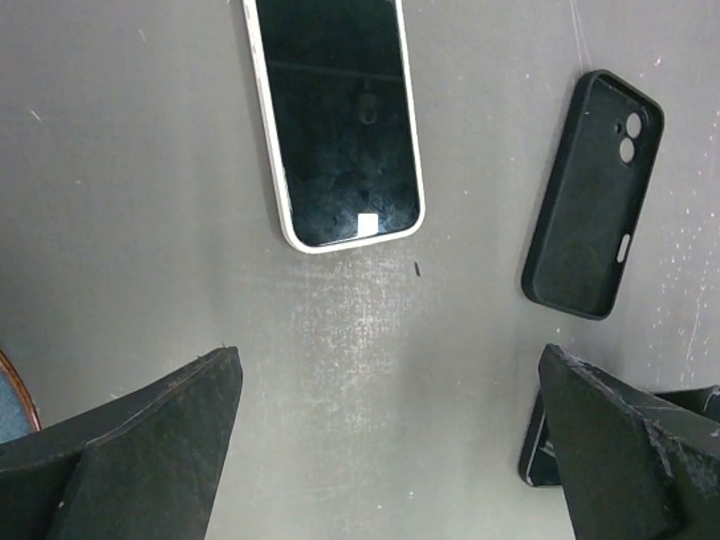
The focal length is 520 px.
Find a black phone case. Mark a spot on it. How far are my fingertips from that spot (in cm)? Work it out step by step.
Where the fingertips would meet: at (387, 361), depth: about 14.9 cm
Black phone case: at (573, 270), depth: about 33.9 cm
Ahead = object depth - fingertip depth = 33.9 - 14.9 = 19.0 cm
Right of the fingertips: about 12.3 cm
Down from the fingertips: about -3.5 cm
Total distance = sqrt(ahead^2 + right^2 + down^2) = sqrt(19.0^2 + 12.3^2 + (-3.5)^2) = 22.9 cm
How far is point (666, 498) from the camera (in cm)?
8.1
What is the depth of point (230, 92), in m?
0.233
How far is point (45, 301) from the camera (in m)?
0.212
